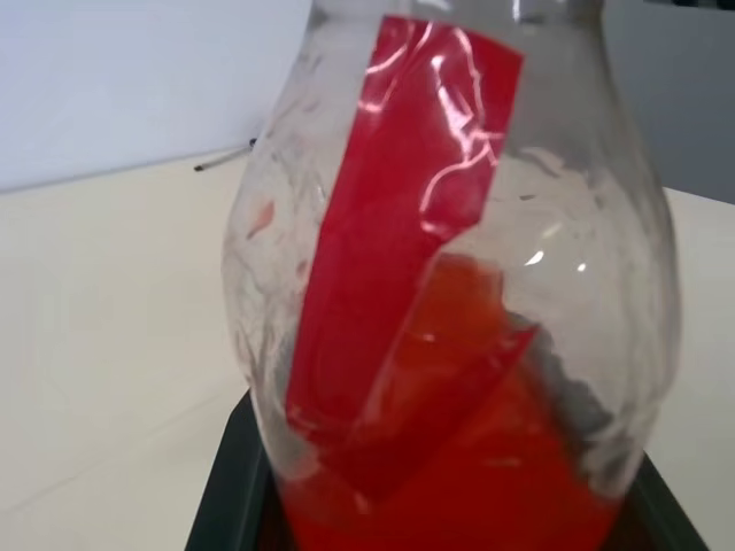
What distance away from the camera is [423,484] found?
0.06m

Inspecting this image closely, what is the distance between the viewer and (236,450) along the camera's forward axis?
2.57 inches

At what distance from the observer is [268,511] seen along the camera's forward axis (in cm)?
6.1

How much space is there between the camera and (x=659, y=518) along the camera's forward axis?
0.06 meters

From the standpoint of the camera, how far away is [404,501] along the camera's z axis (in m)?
0.06

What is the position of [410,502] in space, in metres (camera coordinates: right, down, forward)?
(0.006, 0.031, 0.062)

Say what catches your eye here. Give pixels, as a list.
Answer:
- red-orange drink (482, 458)
- bottle (454, 311)
- red label (402, 241)

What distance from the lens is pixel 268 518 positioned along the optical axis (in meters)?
0.06

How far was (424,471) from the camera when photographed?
0.211ft

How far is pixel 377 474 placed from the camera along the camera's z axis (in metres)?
0.06
